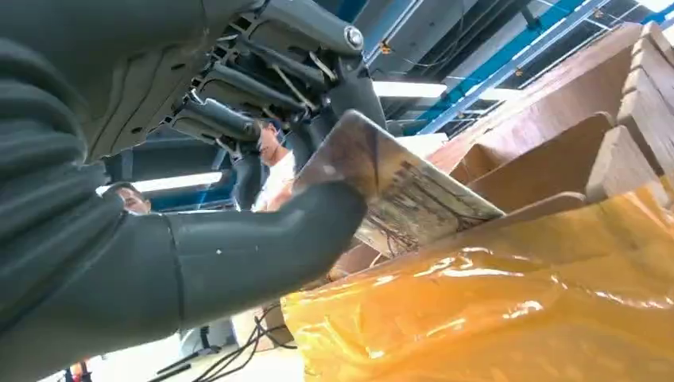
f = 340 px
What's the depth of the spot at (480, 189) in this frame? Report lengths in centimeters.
Approx. 12.2 centimeters.

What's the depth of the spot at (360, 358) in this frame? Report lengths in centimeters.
Approx. 14.1 centimeters.

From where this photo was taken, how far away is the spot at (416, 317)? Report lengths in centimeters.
Approx. 11.5 centimeters.

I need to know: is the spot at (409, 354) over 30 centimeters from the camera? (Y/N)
N.

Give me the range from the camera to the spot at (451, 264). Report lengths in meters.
Approx. 0.100 meters.

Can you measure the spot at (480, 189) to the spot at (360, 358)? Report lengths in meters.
Approx. 0.083 meters.

